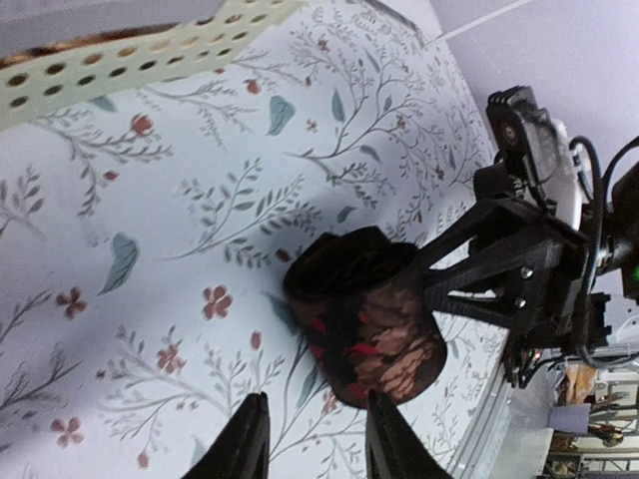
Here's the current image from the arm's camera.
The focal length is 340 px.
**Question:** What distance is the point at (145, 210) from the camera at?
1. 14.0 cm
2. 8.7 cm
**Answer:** 1. 14.0 cm

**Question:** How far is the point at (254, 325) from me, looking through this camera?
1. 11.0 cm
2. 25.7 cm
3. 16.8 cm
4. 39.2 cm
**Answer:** 3. 16.8 cm

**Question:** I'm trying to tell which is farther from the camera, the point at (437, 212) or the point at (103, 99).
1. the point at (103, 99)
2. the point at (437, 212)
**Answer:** 2. the point at (437, 212)

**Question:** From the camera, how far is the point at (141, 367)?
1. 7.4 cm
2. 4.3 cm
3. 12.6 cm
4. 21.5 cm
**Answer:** 3. 12.6 cm

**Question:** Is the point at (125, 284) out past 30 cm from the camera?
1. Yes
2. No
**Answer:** 2. No

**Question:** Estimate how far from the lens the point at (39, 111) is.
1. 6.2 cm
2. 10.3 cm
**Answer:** 2. 10.3 cm

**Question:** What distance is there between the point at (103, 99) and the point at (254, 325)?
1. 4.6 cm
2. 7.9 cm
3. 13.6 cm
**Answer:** 3. 13.6 cm

